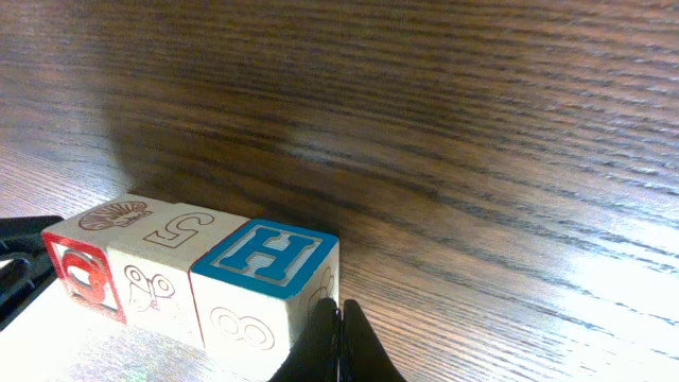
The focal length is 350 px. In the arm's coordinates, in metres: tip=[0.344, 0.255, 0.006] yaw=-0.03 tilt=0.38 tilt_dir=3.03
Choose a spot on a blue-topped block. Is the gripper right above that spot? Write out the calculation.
Blue-topped block: at (267, 259)
Where the gripper would land: (353, 285)
Gap right in the picture ≈ -0.018 m
Gap up in the picture ≈ 0.016 m
Picture right, in the arm's axes = (cos(yaw), sin(yaw)) = (cos(-0.03), sin(-0.03)) = (1.000, -0.030)
Picture up, in the arm's axes = (-sin(yaw), cos(yaw)) = (0.030, 1.000)
Move = gap right * picture right + gap up * picture up = -0.018 * (1.000, -0.030) + 0.016 * (0.030, 1.000) = (-0.018, 0.017) m
Goal = tip + move = (0.344, 0.255) + (-0.018, 0.017) = (0.326, 0.272) m
Distance to move = sqrt((-0.018)^2 + 0.017^2) = 0.025 m
Lined up (within 0.02 m)? 0.025 >= 0.02, so no
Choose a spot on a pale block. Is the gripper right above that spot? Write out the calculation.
Pale block: at (154, 254)
Where the gripper would land: (353, 285)
Gap right in the picture ≈ -0.049 m
Gap up in the picture ≈ 0.017 m
Picture right, in the arm's axes = (cos(yaw), sin(yaw)) = (cos(-0.03), sin(-0.03)) = (1.000, -0.030)
Picture up, in the arm's axes = (-sin(yaw), cos(yaw)) = (0.030, 1.000)
Move = gap right * picture right + gap up * picture up = -0.049 * (1.000, -0.030) + 0.017 * (0.030, 1.000) = (-0.048, 0.018) m
Goal = tip + move = (0.344, 0.255) + (-0.048, 0.018) = (0.296, 0.273) m
Distance to move = sqrt((-0.048)^2 + 0.018^2) = 0.051 m
Lined up (within 0.02 m)? 0.051 >= 0.02, so no
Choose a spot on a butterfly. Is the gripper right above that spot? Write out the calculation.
Butterfly: at (154, 288)
Where the gripper would land: (353, 285)
Gap right in the picture ≈ -0.047 m
Gap up in the picture ≈ 0.008 m
Picture right, in the arm's axes = (cos(yaw), sin(yaw)) = (cos(-0.03), sin(-0.03)) = (1.000, -0.030)
Picture up, in the arm's axes = (-sin(yaw), cos(yaw)) = (0.030, 1.000)
Move = gap right * picture right + gap up * picture up = -0.047 * (1.000, -0.030) + 0.008 * (0.030, 1.000) = (-0.047, 0.009) m
Goal = tip + move = (0.344, 0.255) + (-0.047, 0.009) = (0.297, 0.264) m
Distance to move = sqrt((-0.047)^2 + 0.009^2) = 0.048 m
Lined up (within 0.02 m)? 0.048 >= 0.02, so no
